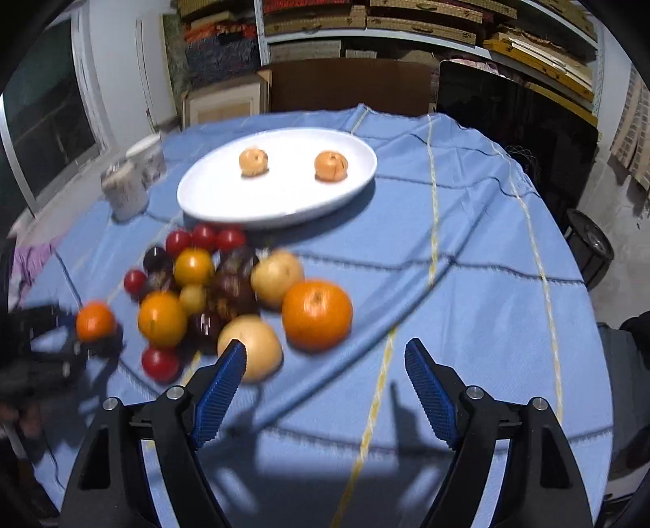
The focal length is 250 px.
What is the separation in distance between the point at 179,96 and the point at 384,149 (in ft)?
5.278

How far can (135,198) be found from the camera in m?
0.286

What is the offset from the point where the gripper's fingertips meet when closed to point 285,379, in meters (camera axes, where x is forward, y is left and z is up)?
(0.026, 0.029, -0.032)

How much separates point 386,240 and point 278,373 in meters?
0.154

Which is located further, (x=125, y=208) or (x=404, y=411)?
(x=125, y=208)

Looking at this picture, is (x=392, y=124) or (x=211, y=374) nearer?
(x=211, y=374)

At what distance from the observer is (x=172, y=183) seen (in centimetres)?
35.2

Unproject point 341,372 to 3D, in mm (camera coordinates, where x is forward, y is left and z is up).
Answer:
(158, -10, -63)

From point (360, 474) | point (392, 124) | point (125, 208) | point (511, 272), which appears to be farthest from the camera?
point (392, 124)

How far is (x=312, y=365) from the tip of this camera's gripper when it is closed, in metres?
0.039

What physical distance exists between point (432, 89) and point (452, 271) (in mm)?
1185

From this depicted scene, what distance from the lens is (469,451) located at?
0.046 metres

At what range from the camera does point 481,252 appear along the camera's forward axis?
213 millimetres

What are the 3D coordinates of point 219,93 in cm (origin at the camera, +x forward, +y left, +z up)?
(106.1, 62.2, 106.6)

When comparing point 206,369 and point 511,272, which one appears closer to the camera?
point 206,369

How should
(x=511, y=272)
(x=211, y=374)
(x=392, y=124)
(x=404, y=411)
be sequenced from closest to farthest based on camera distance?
(x=211, y=374), (x=404, y=411), (x=511, y=272), (x=392, y=124)

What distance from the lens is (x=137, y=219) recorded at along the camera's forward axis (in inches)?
11.66

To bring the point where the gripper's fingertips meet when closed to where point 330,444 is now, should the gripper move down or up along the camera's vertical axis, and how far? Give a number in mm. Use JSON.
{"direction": "down", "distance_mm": 65}

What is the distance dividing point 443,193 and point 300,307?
0.247m

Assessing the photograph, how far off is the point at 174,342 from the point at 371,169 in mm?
252

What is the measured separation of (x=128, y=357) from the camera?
6.39 inches

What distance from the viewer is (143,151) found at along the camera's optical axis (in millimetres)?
300

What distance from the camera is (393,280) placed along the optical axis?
0.199 meters

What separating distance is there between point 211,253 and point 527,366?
303 mm

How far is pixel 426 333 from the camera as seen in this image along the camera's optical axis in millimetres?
170

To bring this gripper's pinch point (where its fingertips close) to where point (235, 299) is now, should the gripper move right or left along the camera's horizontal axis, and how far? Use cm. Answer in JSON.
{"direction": "left", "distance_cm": 6.4}

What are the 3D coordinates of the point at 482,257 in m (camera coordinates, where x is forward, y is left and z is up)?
(0.210, -0.152, 0.019)
